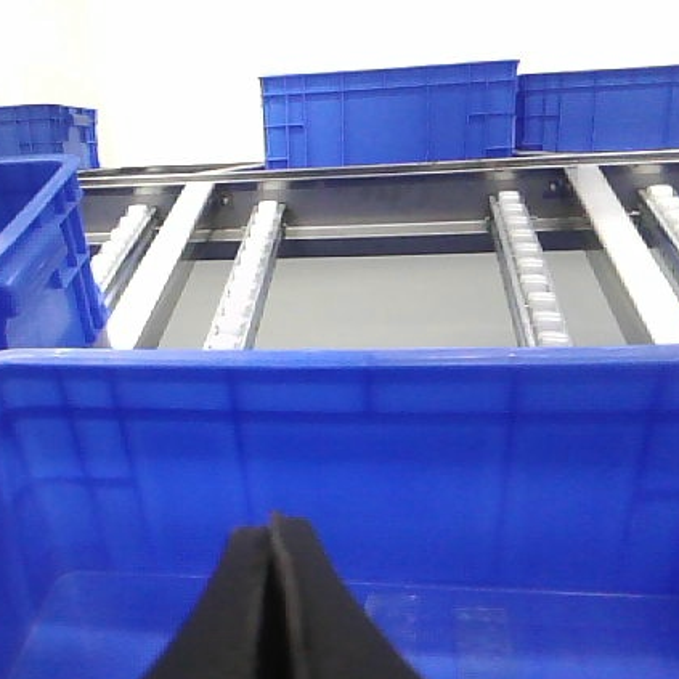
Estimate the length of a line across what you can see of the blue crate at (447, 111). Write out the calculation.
True size ≈ 37.9 cm
Opposite edges: (266, 123), (514, 108)
Apparent size = √((514 − 266)² + (123 − 108)²) = 248 px
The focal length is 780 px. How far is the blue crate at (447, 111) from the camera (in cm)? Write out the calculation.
Distance = focal length × true size ÷ apparent size = 780 × 37.9 ÷ 248 = 119.2 cm
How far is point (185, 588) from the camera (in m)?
0.465
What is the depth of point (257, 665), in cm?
8.1
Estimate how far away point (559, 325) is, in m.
0.686
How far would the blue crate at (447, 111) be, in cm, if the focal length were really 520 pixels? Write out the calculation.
Distance = focal length × true size ÷ apparent size = 520 × 37.9 ÷ 248 = 79.5 cm
